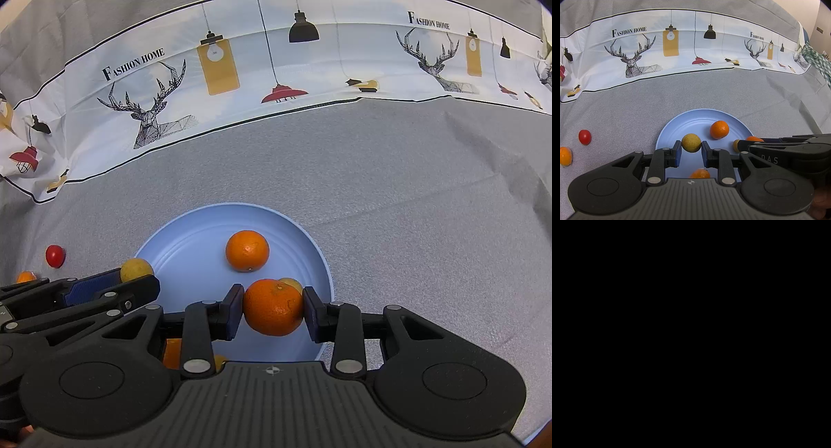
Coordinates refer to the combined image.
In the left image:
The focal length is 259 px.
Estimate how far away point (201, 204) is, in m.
0.297
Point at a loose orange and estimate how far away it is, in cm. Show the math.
Pixel: (246, 250)
Endpoints: (225, 251), (269, 251)
Apparent span = 269 - 225 = 44 px
Physical span ≈ 3.9 cm
Distance = focal length × physical span / apparent span = 259 × 3.9 / 44 = 23.0 cm
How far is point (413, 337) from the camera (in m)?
0.075
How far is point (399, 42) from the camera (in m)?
0.387
